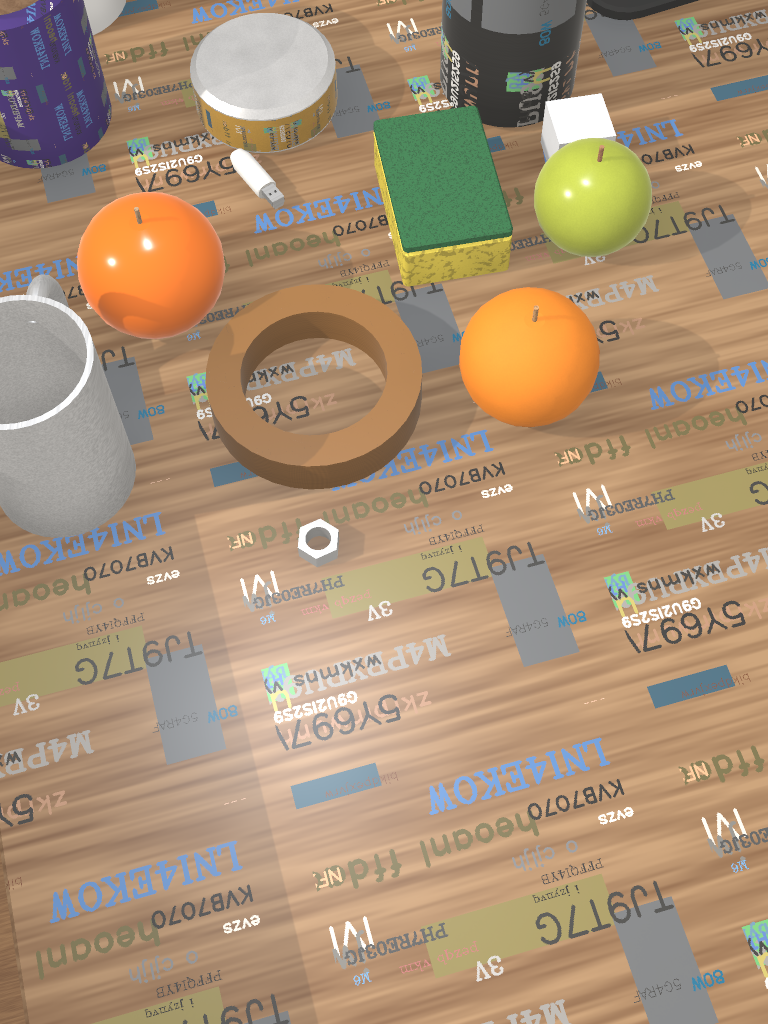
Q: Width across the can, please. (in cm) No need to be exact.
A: Around 8 centimetres across.
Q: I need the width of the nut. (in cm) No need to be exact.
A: About 2 centimetres.
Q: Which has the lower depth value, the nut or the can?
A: Pretty sure it's the nut.
